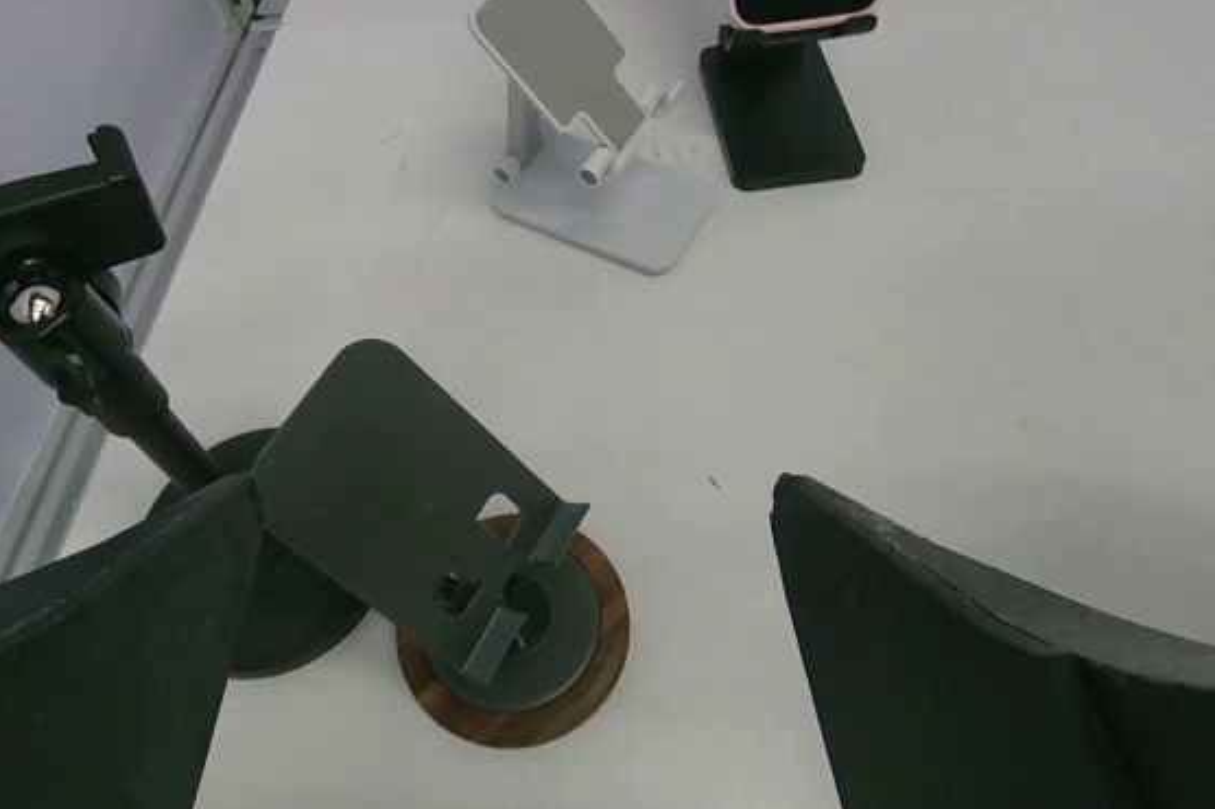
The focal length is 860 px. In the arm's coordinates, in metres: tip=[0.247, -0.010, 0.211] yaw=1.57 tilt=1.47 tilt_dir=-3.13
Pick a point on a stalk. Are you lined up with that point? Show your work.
Stalk: at (143, 409)
Where the gripper would land, going straight down: (598, 739)
Gap right in the image ≈ -0.134 m
Gap up in the image ≈ 0.078 m
Image right, in the arm's axes = (cos(yaw), sin(yaw)) = (cos(1.57), sin(1.57)) = (0.001, 1.000)
Image up, in the arm's axes = (-sin(yaw), cos(yaw)) = (-1.000, 0.001)
Move = gap right × image right + gap up × image up = -0.134 × (0.001, 1.000) + 0.078 × (-1.000, 0.001) = (-0.078, -0.134) m
Goal = tip + move = (0.247, -0.010) + (-0.078, -0.134) = (0.169, -0.144) m
Length of the move = √((-0.078)² + (-0.134)²) = 0.155 m
Lined up (within 0.02 m)? 0.155 ≥ 0.02, so no
